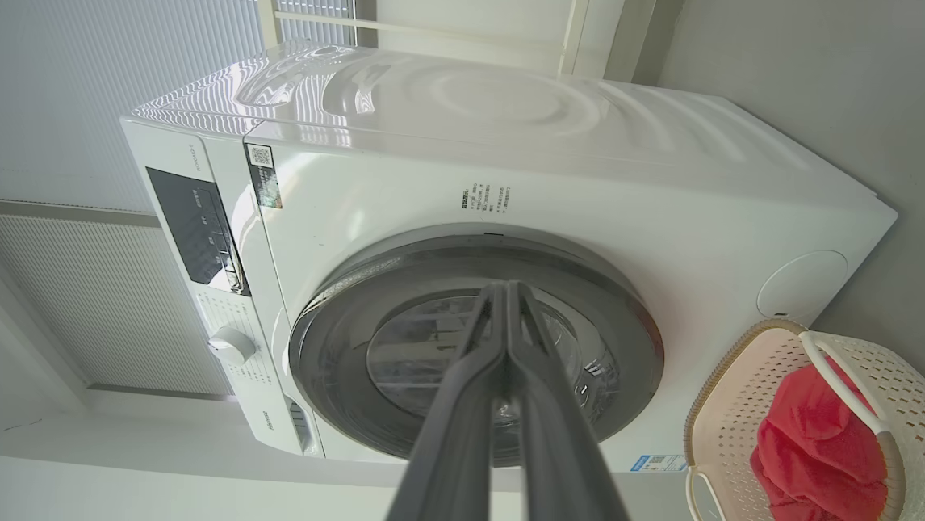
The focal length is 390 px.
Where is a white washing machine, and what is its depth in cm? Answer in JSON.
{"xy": [374, 178], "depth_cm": 38.4}
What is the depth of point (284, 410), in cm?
61.8
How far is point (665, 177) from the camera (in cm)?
40.2
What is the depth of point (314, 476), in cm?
179.4
